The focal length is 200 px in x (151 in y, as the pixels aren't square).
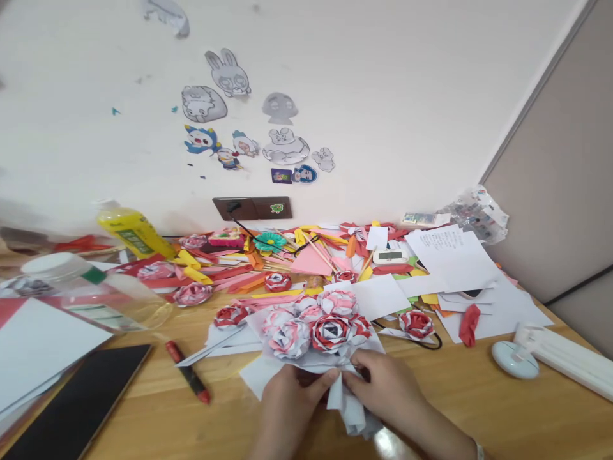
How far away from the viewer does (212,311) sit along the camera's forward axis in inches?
17.50

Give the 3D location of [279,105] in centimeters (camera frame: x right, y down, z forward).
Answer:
(-4.4, -29.4, 38.4)

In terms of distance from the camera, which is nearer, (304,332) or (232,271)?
(304,332)

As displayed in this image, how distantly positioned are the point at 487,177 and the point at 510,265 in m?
0.30

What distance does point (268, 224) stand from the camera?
0.61 meters

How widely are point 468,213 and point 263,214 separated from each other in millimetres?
571

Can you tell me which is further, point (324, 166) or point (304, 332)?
point (324, 166)

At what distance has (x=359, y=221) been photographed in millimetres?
602

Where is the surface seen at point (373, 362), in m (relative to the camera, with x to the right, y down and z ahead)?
(0.085, 0.228, 0.252)

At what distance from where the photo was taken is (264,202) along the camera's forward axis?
544 millimetres

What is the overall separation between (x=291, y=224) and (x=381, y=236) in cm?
25.9

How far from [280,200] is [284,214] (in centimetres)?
5.5

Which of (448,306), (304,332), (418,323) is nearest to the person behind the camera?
(304,332)

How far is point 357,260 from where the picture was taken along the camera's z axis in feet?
1.59

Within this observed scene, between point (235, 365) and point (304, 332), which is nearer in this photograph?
point (304, 332)

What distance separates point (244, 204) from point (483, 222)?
0.63m

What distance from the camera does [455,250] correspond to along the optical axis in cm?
43.3

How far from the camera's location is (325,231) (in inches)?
22.83

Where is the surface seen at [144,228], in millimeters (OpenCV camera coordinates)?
(-322, -3, 513)

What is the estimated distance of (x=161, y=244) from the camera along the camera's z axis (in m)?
0.56

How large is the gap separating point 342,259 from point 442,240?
0.27 metres

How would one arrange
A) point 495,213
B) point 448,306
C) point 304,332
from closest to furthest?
1. point 304,332
2. point 448,306
3. point 495,213

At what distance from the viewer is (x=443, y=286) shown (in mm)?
362
